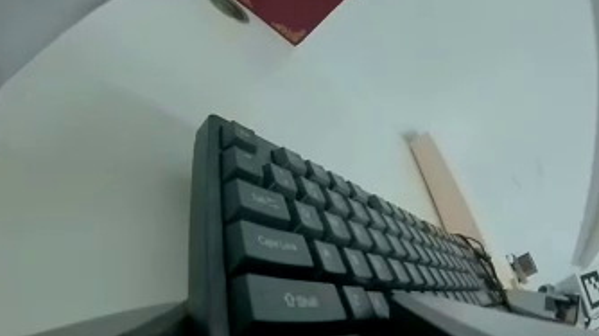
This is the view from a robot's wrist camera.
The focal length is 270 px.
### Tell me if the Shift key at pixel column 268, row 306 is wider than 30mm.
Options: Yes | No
No

